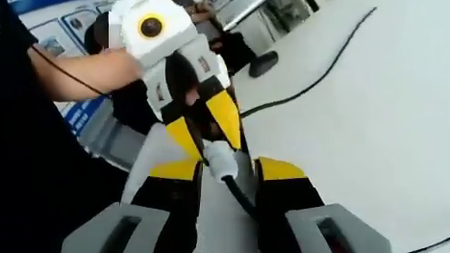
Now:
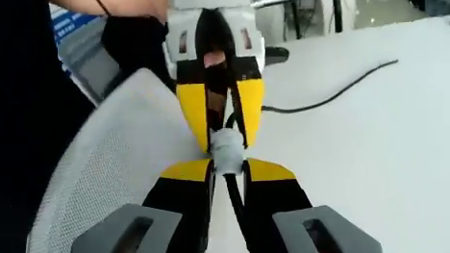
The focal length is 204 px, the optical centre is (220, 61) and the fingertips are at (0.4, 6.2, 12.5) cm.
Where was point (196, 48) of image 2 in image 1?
[170, 92]
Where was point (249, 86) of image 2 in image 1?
[216, 100]
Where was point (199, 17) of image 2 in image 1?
[165, 66]
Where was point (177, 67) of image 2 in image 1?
[161, 113]
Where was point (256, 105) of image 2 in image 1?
[228, 113]
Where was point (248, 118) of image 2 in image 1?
[225, 126]
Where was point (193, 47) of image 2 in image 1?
[168, 92]
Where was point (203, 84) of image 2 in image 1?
[182, 116]
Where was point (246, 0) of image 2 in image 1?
[192, 34]
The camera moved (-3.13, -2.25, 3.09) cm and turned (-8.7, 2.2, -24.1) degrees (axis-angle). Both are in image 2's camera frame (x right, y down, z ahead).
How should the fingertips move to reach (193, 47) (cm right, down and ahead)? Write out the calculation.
Same point in image 1: (168, 92)
Lens distortion: too large to triangulate
Depth by eye ≈ 16.1 cm
Right of the camera = (x - centre x) * depth / focal length = (193 - 220) * 16.1 / 204 = -2.1 cm
Down from the camera = (y - centre y) * depth / focal length = (47 - 61) * 16.1 / 204 = -1.1 cm
Offset = (right, down, depth) - fingertips = (-2.1, -1.1, 16.1) - (0.4, 6.2, 12.5) = (-2.5, -7.3, 3.6) cm
Would closing now pinch that exact spot? no
